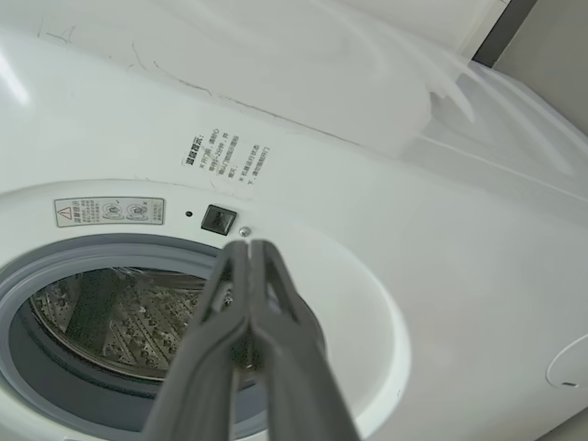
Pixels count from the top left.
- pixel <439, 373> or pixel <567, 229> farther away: pixel <439, 373>
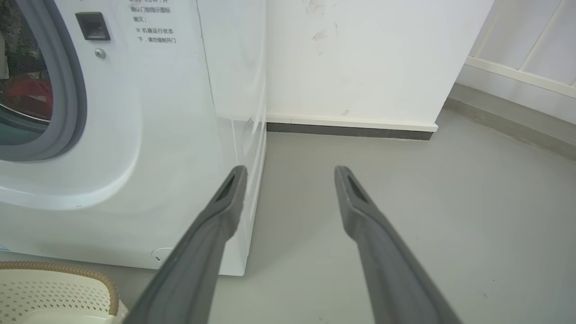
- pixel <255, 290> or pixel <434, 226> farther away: pixel <434, 226>
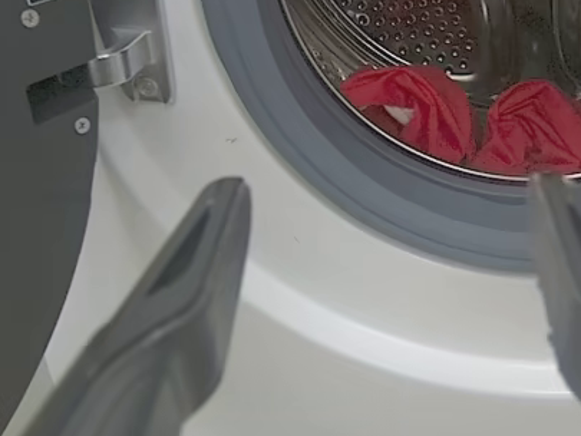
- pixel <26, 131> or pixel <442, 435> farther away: pixel <442, 435>
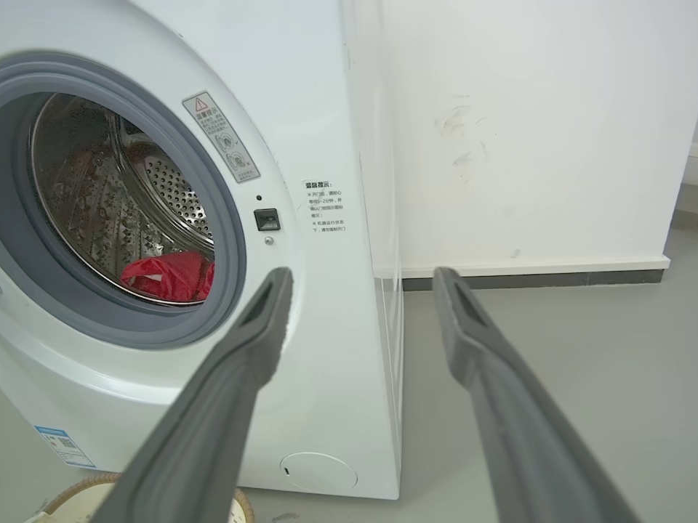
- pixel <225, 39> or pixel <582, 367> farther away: pixel <582, 367>
